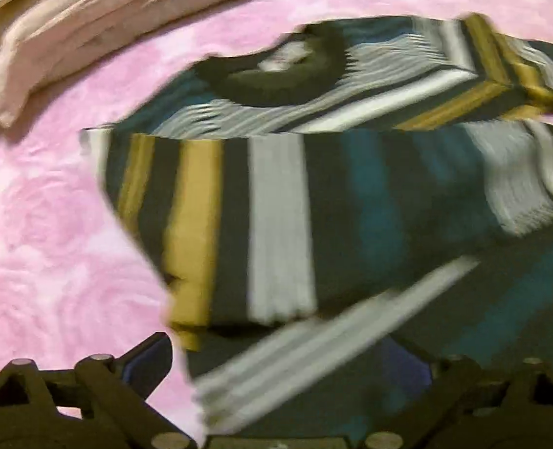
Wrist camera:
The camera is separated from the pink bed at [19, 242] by 295 mm.
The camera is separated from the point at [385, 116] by 324 mm.
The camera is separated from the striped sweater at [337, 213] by 273 mm.
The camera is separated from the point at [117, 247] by 284 mm.
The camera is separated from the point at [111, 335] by 250 mm.
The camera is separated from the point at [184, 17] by 432 mm.
